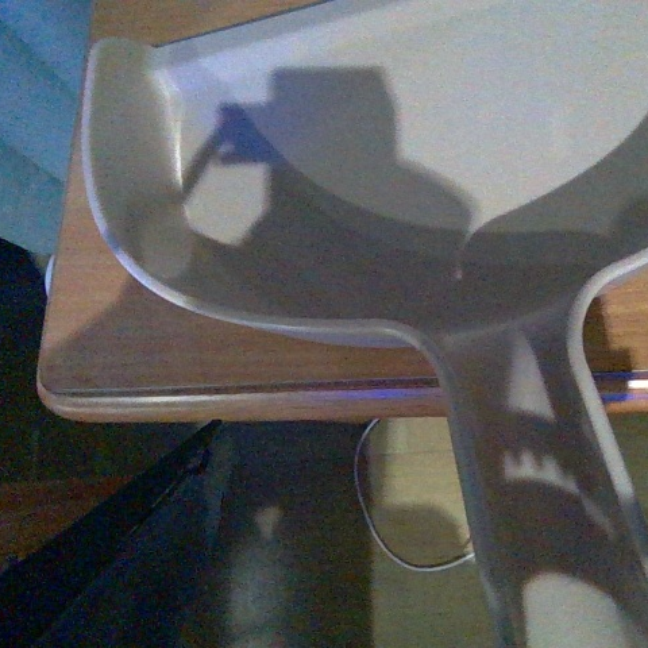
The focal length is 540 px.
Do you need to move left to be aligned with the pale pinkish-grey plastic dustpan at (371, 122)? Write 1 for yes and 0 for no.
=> 1
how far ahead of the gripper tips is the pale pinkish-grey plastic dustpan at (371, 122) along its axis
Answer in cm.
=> Still 14.1 centimeters.
